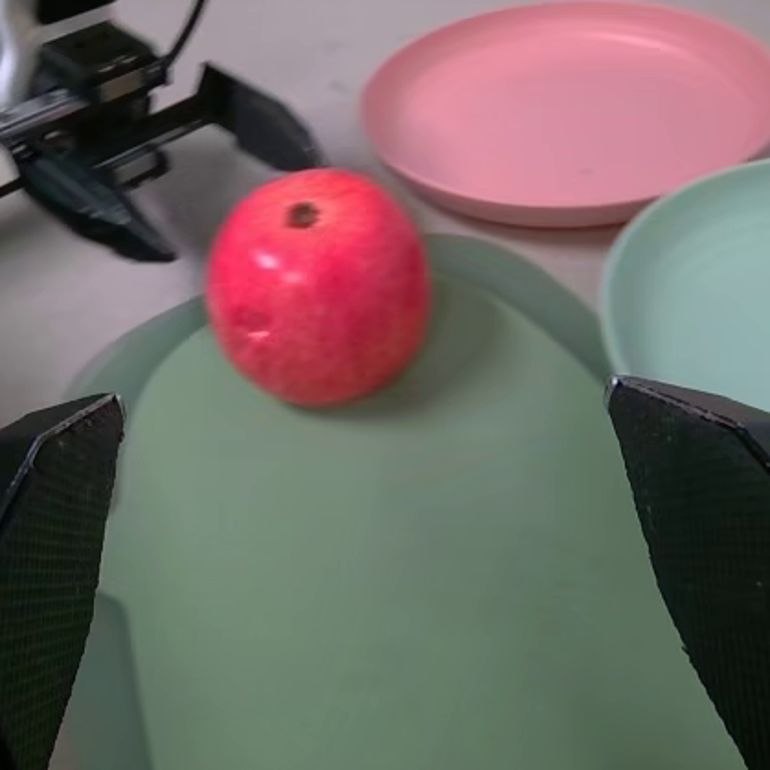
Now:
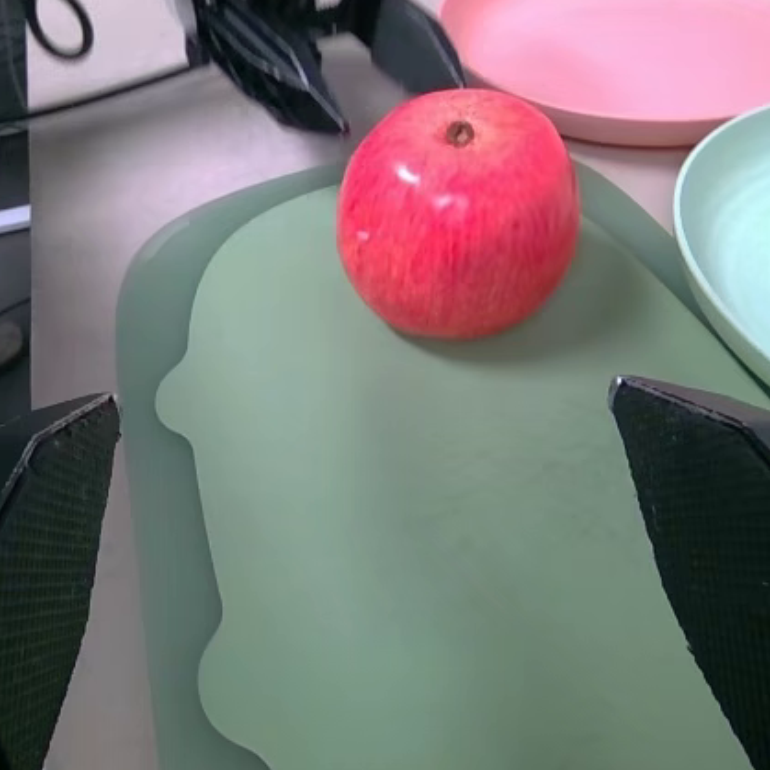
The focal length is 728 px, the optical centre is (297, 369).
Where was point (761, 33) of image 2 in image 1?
[684, 94]
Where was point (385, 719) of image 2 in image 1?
out of view
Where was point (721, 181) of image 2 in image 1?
[653, 264]
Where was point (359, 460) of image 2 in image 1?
[300, 613]
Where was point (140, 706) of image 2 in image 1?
out of view
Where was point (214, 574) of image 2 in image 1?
[154, 759]
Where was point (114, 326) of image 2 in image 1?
hidden
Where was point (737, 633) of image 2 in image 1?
on the gripper
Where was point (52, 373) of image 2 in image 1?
out of view
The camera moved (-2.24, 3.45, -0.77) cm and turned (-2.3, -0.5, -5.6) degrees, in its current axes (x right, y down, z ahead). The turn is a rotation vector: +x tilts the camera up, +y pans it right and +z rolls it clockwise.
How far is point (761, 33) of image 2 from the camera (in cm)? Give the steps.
Match in image 1: (684, 94)
Lens distortion: small
Corrected for the turn = (684, 94) rotated by (2.3, 0.5, 5.6) degrees = (725, 99)
Disparity in y = 99 - 33 = 66 px
Pixels from centre = 99 - 369 = -270 px
Depth = (focal length * move down - pixels from centre * move ahead) / disparity = (728 * 3.45 - (-270) * (-0.77)) / 66 = (2511.6 - 207.9) / 66 = 2303.7 / 66 = 34.9 cm
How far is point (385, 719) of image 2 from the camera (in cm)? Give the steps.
Match in image 1: out of view, so can't triangulate
Depth by eye ≈ 17.3 cm
